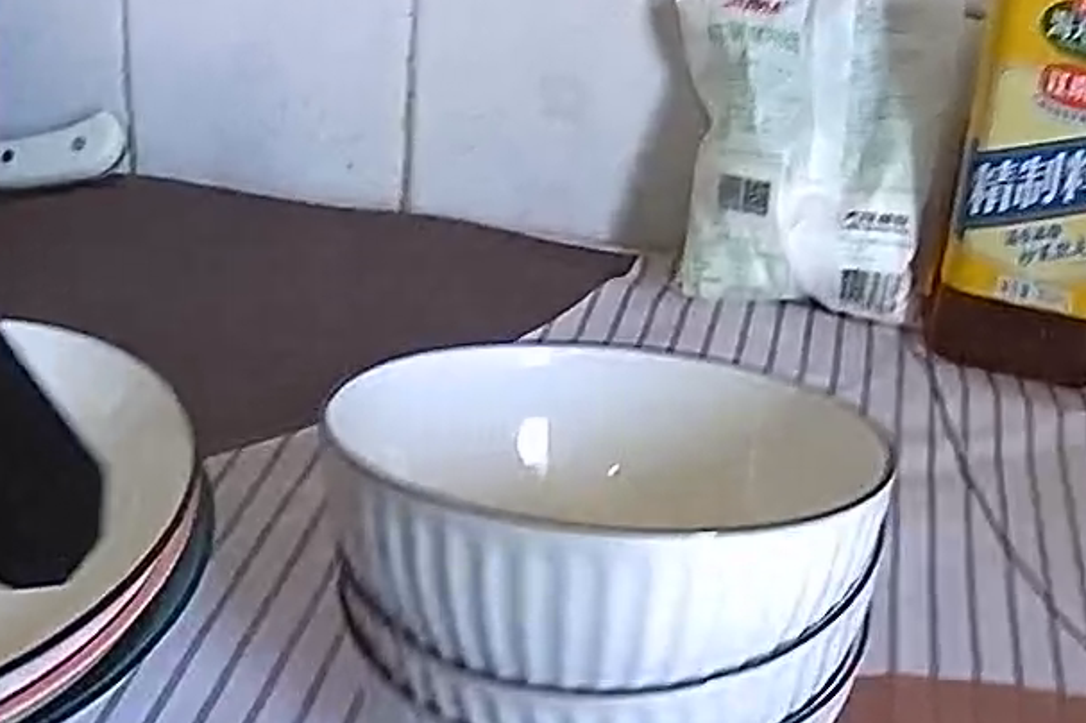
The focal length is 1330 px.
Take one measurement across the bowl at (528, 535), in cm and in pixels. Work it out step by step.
True size ≈ 10.0 cm
Opposite edges: (342, 518), (884, 518)
Apparent size = 884 − 342 = 542 px
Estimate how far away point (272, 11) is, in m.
0.578
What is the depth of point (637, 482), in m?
0.323
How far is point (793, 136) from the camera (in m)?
0.517
